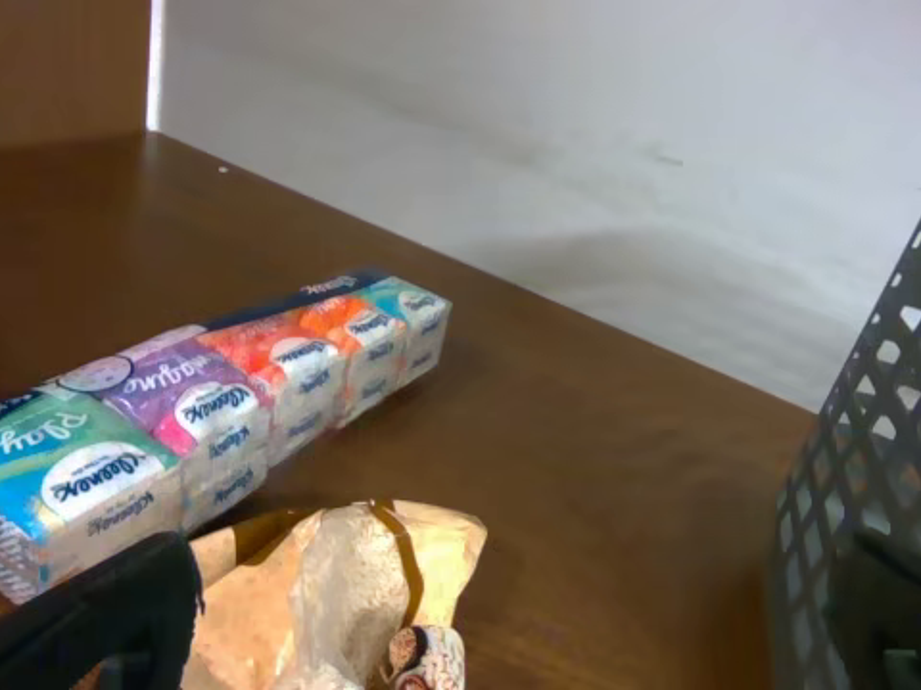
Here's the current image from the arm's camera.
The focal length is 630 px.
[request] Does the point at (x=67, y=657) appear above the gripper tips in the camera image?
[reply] No.
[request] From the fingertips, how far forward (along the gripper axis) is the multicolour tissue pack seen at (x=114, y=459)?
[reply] The approach-axis offset between the TCP and the multicolour tissue pack seen at (x=114, y=459) is 114 millimeters.
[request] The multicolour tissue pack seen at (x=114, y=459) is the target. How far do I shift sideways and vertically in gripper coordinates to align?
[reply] The in-plane displacement from the gripper axis to the multicolour tissue pack seen at (x=114, y=459) amounts to 152 millimeters left and 65 millimeters down.
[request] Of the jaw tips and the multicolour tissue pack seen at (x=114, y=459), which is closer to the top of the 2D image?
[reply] The multicolour tissue pack seen at (x=114, y=459) is nearer the top of the 2D image than the jaw tips.
